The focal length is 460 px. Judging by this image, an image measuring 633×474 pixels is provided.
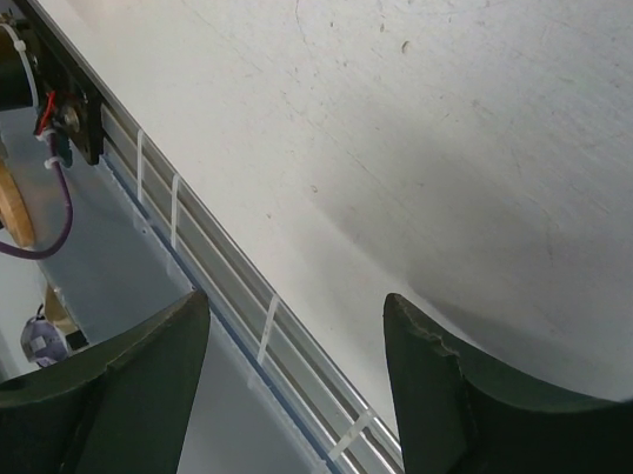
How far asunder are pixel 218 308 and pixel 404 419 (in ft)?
0.646

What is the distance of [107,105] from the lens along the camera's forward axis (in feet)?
1.061

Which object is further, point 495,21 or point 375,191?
point 375,191

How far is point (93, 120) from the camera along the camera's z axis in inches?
13.28

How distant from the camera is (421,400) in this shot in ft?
0.321

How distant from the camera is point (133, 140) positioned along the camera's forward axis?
30.7cm

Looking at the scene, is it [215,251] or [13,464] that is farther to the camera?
[215,251]

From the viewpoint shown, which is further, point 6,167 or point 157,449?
point 6,167

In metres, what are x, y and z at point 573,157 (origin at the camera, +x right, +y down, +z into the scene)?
(0.060, -0.019, 0.107)

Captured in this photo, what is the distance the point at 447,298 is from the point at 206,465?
0.395m

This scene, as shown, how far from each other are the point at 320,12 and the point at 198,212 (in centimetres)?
15.1

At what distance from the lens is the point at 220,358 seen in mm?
320

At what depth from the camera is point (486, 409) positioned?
0.062 meters

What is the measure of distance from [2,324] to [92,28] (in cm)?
238.5

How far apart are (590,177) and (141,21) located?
0.227m

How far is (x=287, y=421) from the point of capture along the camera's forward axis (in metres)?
0.272

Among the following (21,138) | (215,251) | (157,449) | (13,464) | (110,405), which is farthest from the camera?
(21,138)

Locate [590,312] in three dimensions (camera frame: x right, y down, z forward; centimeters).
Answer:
(7.0, 1.9, 11.6)

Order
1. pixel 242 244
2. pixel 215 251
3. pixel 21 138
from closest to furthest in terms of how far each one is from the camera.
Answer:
pixel 242 244
pixel 215 251
pixel 21 138

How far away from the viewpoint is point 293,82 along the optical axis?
170mm

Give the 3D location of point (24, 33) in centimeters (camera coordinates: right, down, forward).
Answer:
(-22.8, -15.8, 35.8)

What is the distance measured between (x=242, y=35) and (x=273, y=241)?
0.290ft

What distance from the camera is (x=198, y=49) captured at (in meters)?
0.209
